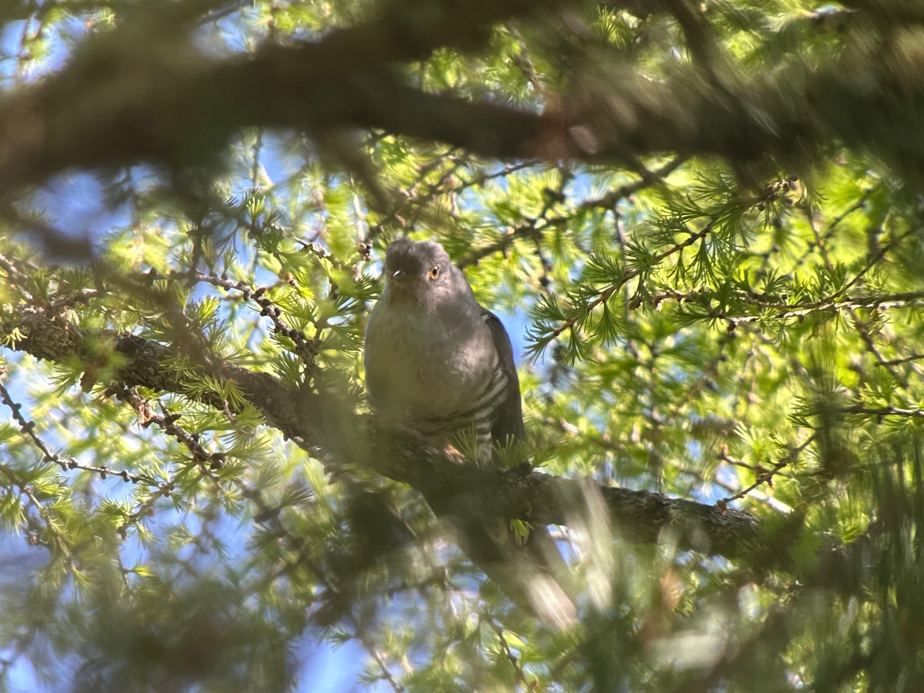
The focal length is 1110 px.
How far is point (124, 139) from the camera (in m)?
0.34
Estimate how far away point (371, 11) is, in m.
0.36
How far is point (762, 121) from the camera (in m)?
0.37
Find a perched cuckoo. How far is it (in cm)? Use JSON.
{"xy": [453, 399], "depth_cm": 71.1}
